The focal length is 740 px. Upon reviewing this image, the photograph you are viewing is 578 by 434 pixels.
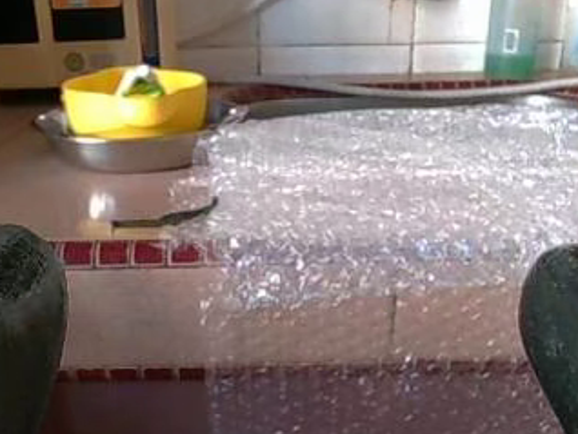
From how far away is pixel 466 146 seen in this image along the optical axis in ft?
1.553

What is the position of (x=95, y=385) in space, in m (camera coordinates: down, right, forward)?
(0.101, -0.116, 0.429)

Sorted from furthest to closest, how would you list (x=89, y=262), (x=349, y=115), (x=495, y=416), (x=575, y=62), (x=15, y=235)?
1. (x=575, y=62)
2. (x=349, y=115)
3. (x=495, y=416)
4. (x=89, y=262)
5. (x=15, y=235)

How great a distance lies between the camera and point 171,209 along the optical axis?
1.440ft

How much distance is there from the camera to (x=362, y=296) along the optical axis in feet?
1.286

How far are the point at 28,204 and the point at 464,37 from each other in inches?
25.58

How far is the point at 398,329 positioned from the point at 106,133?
0.250 m

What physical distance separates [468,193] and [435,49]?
559 mm

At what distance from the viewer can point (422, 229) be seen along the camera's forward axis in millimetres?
394

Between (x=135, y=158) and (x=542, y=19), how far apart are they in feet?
1.934

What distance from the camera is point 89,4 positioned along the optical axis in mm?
724

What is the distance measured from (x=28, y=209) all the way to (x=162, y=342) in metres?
0.127

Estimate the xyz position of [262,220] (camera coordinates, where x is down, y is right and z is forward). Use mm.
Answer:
(2, -15, 402)

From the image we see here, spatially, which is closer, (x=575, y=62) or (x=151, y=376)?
(x=151, y=376)

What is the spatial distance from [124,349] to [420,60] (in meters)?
0.647

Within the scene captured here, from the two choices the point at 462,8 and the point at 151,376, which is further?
the point at 462,8

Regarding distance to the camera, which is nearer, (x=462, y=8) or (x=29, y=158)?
(x=29, y=158)

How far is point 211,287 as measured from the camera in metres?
0.392

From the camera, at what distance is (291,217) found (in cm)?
40.3

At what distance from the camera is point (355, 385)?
42.6 cm

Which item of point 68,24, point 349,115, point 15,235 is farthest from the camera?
point 68,24

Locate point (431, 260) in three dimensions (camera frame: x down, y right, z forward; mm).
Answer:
(23, 74, 387)

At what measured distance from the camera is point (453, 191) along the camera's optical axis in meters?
0.422
